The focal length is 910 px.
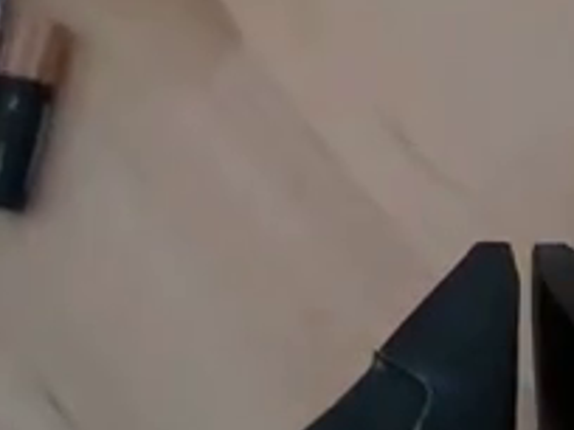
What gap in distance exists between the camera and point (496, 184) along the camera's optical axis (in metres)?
0.196

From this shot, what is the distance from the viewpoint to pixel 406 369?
7.2 centimetres

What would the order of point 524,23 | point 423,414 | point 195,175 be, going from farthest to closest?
point 195,175 > point 524,23 > point 423,414

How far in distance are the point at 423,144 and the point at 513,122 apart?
0.069ft

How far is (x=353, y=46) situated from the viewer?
8.44 inches

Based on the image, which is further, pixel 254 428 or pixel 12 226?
pixel 12 226

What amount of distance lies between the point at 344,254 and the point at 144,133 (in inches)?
2.38

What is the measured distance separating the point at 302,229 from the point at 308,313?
1.9 centimetres

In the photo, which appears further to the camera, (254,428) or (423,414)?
(254,428)

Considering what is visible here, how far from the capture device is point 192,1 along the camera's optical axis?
0.232 metres

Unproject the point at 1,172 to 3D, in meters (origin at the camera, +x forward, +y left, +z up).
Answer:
(0.229, 0.066, 0.011)

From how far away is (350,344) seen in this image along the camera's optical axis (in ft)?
0.666

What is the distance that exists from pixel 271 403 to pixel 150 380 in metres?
0.030

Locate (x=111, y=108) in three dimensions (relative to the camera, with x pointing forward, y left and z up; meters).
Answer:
(0.236, 0.043, 0.027)

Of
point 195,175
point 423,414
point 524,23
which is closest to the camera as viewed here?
point 423,414

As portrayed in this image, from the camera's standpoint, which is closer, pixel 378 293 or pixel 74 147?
pixel 378 293

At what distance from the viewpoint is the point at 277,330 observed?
21.0 cm

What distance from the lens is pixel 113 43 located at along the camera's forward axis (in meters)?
0.239

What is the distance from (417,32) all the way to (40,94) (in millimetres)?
95

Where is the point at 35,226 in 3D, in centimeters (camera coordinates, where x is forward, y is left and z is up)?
(23.7, 6.0, -0.2)

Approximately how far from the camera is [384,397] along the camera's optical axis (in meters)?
0.068

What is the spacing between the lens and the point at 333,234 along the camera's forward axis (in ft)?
0.685
